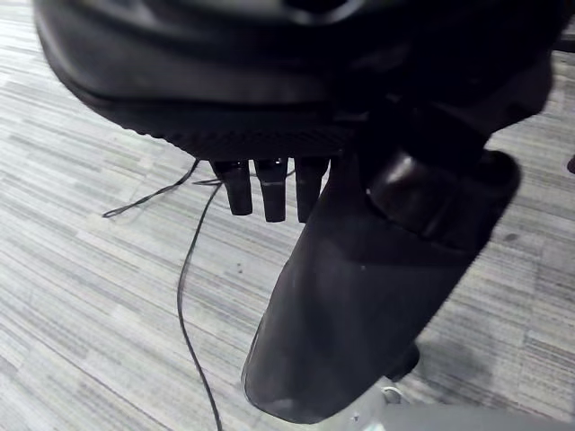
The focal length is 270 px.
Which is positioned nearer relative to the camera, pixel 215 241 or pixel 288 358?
pixel 288 358

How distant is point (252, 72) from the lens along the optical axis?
4.8 cm

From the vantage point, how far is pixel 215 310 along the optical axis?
642mm

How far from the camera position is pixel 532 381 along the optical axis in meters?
0.469

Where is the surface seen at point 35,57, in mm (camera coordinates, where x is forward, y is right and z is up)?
(1141, -1163, 743)

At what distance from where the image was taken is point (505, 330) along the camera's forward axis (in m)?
0.504

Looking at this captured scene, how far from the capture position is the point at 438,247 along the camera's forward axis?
86mm

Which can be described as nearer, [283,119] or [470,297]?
[283,119]

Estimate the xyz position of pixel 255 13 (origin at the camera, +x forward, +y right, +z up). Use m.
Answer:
(0.052, -0.009, 0.041)

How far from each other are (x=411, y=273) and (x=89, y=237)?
3.060ft

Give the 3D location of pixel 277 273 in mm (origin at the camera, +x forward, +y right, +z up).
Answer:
(654, -58, -112)

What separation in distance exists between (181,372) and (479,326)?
0.628 m

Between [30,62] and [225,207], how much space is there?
124.6cm

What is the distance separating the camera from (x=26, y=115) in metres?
1.005

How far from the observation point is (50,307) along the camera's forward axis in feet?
2.309

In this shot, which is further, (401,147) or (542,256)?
(542,256)

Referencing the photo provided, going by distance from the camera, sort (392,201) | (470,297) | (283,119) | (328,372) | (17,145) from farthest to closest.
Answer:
(17,145) → (470,297) → (328,372) → (392,201) → (283,119)

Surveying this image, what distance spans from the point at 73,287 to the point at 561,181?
1.237m

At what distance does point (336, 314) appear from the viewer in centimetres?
11.4

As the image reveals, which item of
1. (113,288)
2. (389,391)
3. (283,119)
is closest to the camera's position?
(283,119)

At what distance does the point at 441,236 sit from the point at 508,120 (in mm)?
44

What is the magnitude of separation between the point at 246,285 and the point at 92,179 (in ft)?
2.071

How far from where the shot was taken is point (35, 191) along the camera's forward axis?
859 mm
